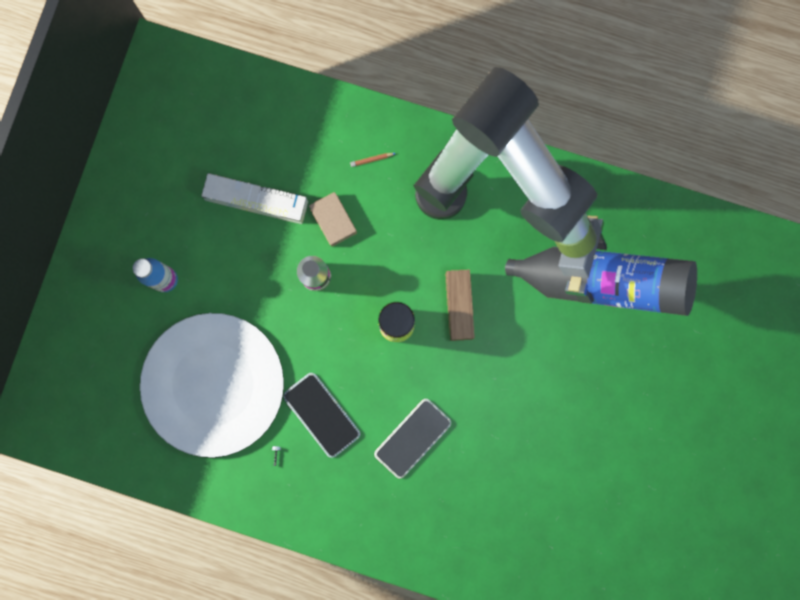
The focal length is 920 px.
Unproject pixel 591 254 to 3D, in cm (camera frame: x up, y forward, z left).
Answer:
(7.0, 141.8, -29.6)

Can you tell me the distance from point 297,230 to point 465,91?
3.027ft

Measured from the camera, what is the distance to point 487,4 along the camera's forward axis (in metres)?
2.52

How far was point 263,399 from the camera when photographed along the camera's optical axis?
1730mm

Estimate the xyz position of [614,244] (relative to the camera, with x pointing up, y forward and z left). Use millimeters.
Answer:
(107, 1771, -414)

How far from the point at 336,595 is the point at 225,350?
0.92m

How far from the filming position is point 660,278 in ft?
4.69

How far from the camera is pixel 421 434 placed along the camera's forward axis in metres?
1.73

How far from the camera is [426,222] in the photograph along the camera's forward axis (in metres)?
1.78

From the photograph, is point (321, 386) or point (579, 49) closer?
point (321, 386)

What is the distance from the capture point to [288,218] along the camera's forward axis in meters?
1.75

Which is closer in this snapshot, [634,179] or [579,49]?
[634,179]

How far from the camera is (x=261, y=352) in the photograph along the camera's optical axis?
1.74m

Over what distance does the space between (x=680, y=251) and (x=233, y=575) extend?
4.566 feet

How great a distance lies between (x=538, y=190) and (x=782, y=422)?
0.82m

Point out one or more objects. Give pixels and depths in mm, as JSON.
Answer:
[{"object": "box", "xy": [333, 219], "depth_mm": 1751}, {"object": "phone", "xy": [321, 415], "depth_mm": 1729}]

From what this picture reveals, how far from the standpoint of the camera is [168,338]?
1739 mm
